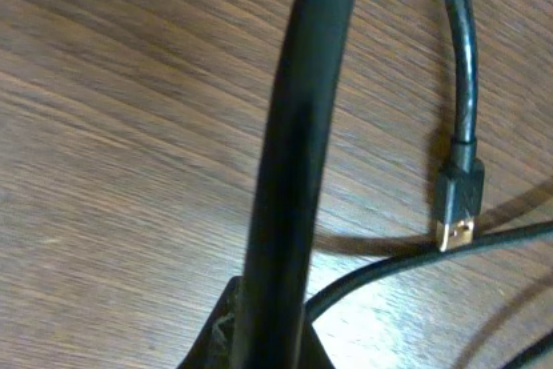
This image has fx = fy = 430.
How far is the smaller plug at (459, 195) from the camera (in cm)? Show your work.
Real size ≈ 1.6 cm
Edge pixels: (435, 195), (481, 195)
Size in the image = 481 - 435 = 46 px
Distance = focal length × real size / size in the image = 430 × 1.6 / 46 = 15.0 cm
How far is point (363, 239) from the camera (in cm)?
14.9
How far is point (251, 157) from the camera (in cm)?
13.2
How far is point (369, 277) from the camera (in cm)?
15.2
